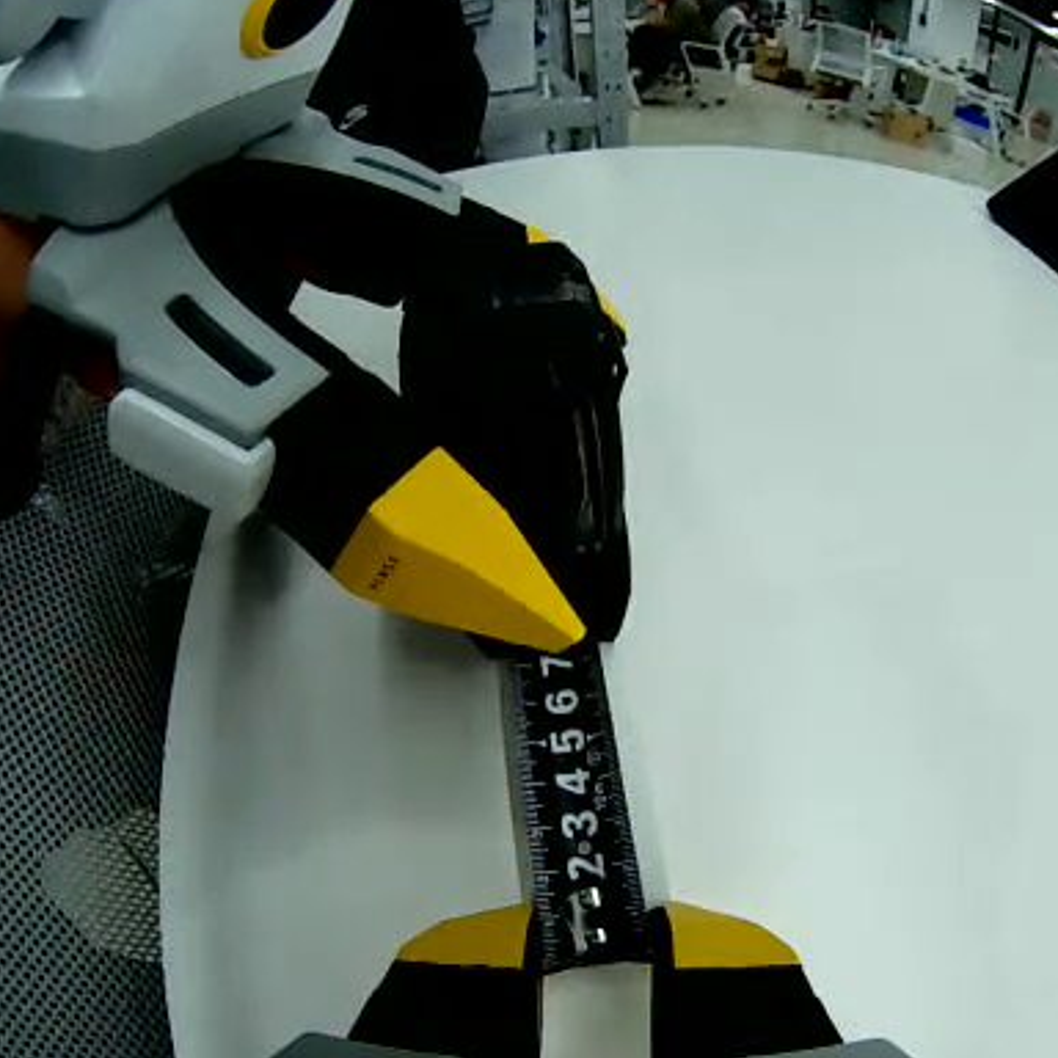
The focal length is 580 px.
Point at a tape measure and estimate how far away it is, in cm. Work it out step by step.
Pixel: (577, 827)
Endpoints: (518, 818), (624, 800)
Size in pixels = √((624 − 518)² + (818 − 800)²) = 108 px
True size ≈ 2.3 cm
Depth = focal length × true size ÷ size in pixels = 580 × 2.3 ÷ 108 = 12.4 cm
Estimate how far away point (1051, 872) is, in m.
0.120
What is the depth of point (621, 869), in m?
0.113
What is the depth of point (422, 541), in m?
0.101
